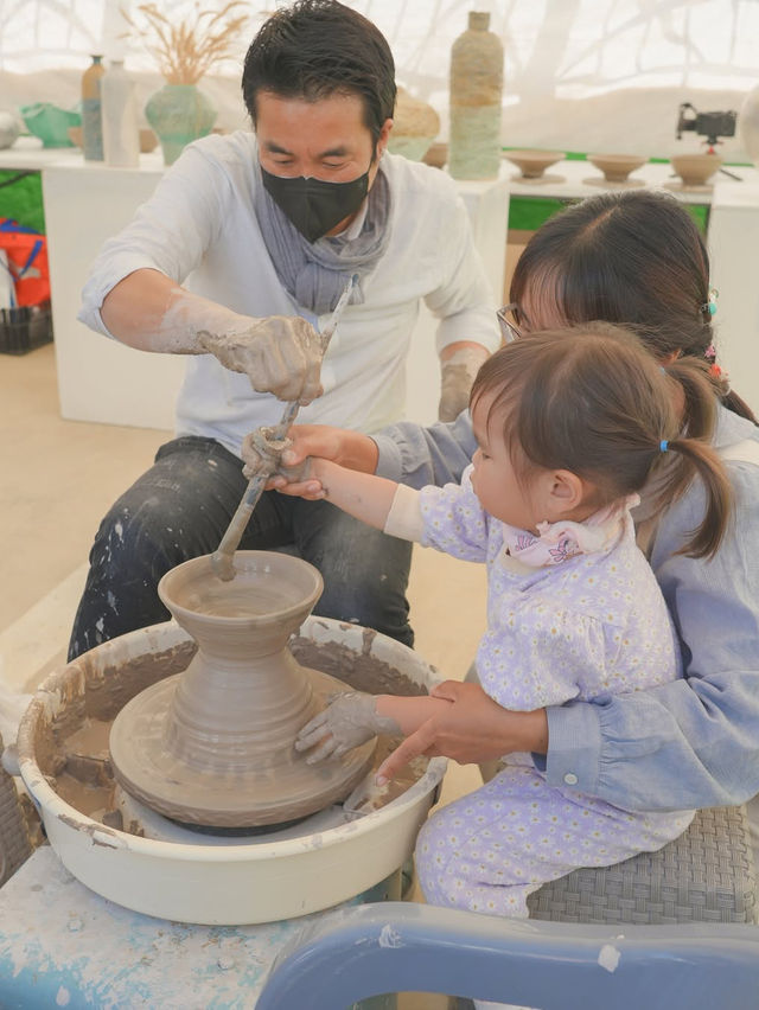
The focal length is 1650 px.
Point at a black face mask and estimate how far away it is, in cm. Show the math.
Pixel: (316, 200)
Endpoints: (267, 192), (361, 204)
Apparent size = √((361 - 267)² + (204 - 192)²) = 95 px
Actual size ≈ 13.8 cm
Depth = focal length · actual size / apparent size = 1650 · 13.8 / 95 = 239.7 cm
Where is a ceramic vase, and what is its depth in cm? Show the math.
Pixel: (476, 101)
Endpoints: (473, 178), (478, 11)
Apparent size = √((478 - 473)² + (178 - 11)²) = 167 px
Actual size ≈ 37.7 cm
Depth = focal length · actual size / apparent size = 1650 · 37.7 / 167 = 372.5 cm
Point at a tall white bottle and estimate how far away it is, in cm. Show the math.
Pixel: (120, 117)
Endpoints: (115, 59), (123, 167)
Apparent size = √((123 - 115)² + (167 - 59)²) = 108 px
Actual size ≈ 24.7 cm
Depth = focal length · actual size / apparent size = 1650 · 24.7 / 108 = 377.4 cm
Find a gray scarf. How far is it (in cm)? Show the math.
Pixel: (325, 254)
Endpoints: (269, 254), (387, 244)
Apparent size = √((387 - 269)² + (254 - 244)²) = 118 px
Actual size ≈ 17.7 cm
Depth = focal length · actual size / apparent size = 1650 · 17.7 / 118 = 247.5 cm
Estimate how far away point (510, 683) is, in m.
1.95
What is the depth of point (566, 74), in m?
4.42
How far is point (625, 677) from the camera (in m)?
1.97
